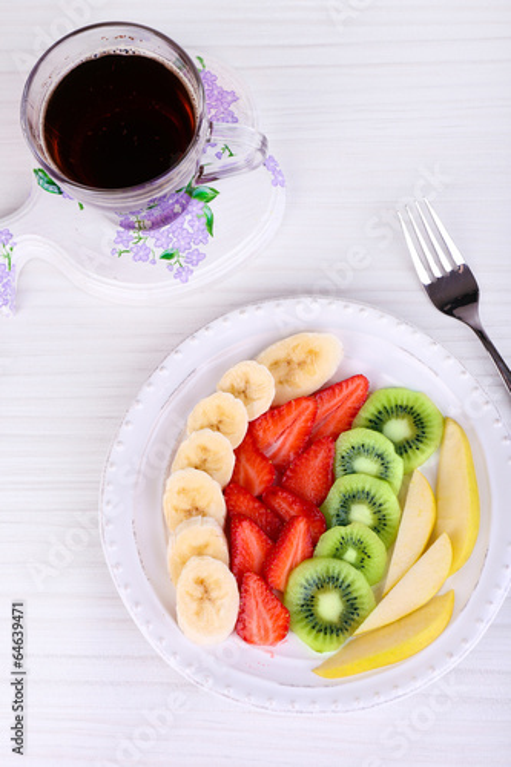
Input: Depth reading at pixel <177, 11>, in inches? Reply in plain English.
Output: Pixel <177, 11> appears at a camera distance of 25.9 inches.
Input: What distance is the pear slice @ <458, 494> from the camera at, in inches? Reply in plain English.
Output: From the lens, the pear slice @ <458, 494> is about 23.7 inches away.
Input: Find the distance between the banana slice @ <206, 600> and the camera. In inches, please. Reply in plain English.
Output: From the look of it, the banana slice @ <206, 600> is 22.9 inches from the camera.
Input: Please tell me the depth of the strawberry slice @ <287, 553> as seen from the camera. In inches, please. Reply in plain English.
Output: In camera coordinates, the strawberry slice @ <287, 553> has a depth of 23.3 inches.
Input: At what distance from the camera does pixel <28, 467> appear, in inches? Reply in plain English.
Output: The depth of pixel <28, 467> is 24.9 inches.
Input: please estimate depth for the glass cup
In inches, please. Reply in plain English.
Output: From the lens, the glass cup is about 22.0 inches away.
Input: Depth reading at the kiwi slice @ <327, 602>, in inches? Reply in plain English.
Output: The depth of the kiwi slice @ <327, 602> is 23.3 inches.
